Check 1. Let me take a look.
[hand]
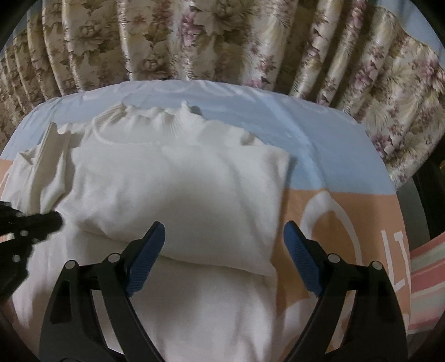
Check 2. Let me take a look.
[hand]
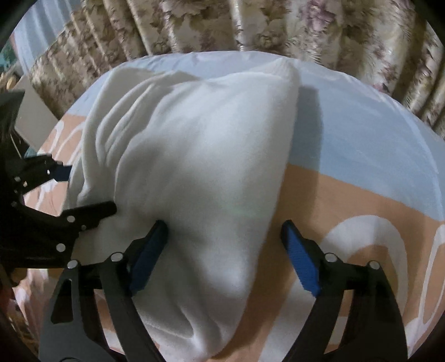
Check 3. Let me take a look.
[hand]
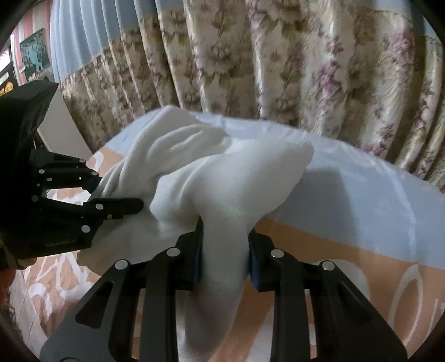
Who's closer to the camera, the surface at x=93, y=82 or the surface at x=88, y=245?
The surface at x=88, y=245

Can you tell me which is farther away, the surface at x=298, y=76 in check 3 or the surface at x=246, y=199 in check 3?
The surface at x=298, y=76 in check 3

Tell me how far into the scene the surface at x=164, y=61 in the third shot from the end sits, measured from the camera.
47.6 centimetres

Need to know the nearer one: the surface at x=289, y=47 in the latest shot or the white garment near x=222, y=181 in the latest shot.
The white garment near x=222, y=181 in the latest shot

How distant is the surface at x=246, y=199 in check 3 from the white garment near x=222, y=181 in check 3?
2.3 centimetres

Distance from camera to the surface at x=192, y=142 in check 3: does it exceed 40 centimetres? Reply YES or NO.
NO

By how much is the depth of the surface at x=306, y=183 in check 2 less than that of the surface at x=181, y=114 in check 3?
8.2 centimetres

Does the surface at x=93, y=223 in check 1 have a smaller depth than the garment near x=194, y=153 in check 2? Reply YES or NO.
NO

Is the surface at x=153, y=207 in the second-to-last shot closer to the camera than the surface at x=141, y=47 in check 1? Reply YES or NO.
YES

